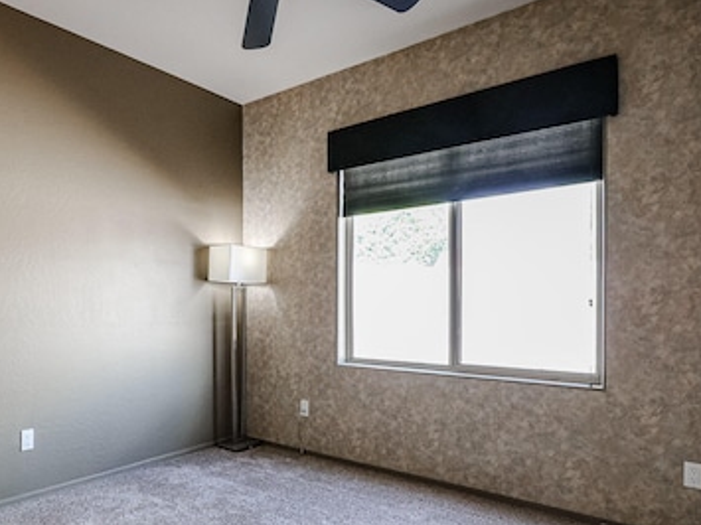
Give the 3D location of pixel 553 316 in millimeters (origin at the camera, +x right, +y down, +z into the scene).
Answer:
(1091, 321, 3233)

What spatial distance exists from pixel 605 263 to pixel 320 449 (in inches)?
85.5

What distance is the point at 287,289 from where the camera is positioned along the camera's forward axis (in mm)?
4086

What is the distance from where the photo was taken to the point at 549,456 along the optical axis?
304 cm

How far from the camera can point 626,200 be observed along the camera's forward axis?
9.80 ft

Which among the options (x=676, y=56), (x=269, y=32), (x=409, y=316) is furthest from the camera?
(x=409, y=316)

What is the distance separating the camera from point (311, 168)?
4.05 metres

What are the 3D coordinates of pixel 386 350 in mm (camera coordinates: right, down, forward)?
(214, 627, 3786)

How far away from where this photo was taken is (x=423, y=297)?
369 cm

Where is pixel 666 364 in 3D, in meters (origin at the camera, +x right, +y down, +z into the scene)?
(1.45, 0.50, 2.83)

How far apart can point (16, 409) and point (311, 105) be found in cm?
292

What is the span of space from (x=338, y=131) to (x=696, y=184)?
6.78ft

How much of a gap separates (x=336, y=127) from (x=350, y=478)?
2.44 metres

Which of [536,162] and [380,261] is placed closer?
[536,162]

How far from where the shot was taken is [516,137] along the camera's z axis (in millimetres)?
3329

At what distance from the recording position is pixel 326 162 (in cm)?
398

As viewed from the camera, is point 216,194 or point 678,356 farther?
point 216,194

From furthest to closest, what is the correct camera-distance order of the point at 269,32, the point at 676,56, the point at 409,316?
the point at 409,316, the point at 676,56, the point at 269,32

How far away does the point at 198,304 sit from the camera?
12.7 ft

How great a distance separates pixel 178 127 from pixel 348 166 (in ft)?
4.20

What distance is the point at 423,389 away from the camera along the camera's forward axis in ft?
11.4

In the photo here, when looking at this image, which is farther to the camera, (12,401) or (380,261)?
(380,261)

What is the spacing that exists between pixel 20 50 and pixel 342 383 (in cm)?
293
